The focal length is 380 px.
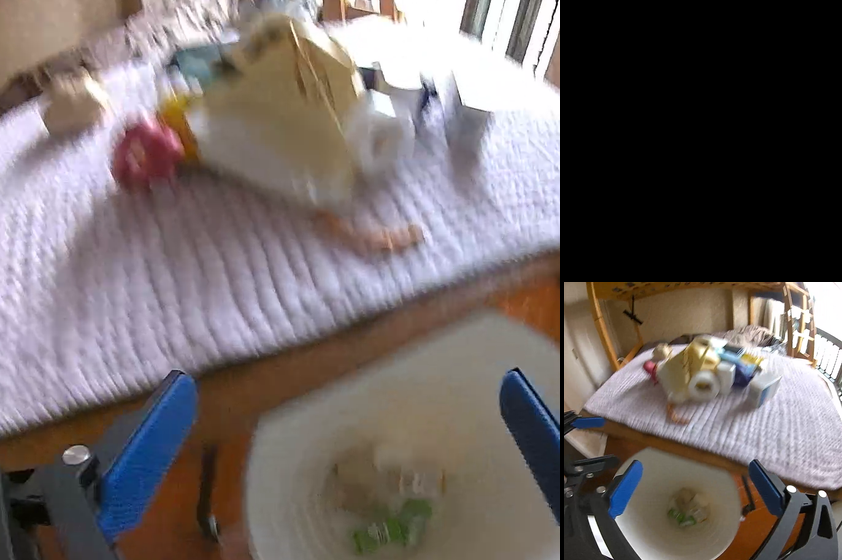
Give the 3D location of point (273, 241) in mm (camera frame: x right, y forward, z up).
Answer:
(-3, 191, 20)

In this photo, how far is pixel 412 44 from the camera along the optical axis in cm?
39.2

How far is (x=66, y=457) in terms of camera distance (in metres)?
0.070

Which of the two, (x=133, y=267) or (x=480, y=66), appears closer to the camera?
(x=133, y=267)

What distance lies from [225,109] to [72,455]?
0.177m

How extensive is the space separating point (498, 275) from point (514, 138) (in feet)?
0.520

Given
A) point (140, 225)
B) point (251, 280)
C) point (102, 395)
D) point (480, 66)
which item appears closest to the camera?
point (102, 395)

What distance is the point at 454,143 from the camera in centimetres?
23.9

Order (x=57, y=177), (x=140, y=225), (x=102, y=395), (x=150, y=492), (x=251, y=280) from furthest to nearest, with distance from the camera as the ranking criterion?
1. (x=57, y=177)
2. (x=140, y=225)
3. (x=251, y=280)
4. (x=102, y=395)
5. (x=150, y=492)

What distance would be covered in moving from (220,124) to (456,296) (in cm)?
15.0

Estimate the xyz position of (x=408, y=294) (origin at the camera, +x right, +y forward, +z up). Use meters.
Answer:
(0.059, 0.167, -0.007)

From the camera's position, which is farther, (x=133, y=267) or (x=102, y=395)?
(x=133, y=267)

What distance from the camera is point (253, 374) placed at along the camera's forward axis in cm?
15.2

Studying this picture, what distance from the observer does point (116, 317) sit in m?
0.167

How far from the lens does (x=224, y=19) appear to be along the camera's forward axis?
158.0cm

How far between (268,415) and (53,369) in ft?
0.344

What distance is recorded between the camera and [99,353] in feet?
0.513

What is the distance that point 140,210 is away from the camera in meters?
0.211

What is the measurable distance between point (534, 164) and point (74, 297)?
319 mm

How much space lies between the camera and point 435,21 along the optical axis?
1635mm

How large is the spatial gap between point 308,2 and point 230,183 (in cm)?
173.8

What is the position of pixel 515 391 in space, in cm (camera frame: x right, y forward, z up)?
(6.7, 9.0, -3.3)

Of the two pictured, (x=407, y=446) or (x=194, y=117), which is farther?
(x=407, y=446)
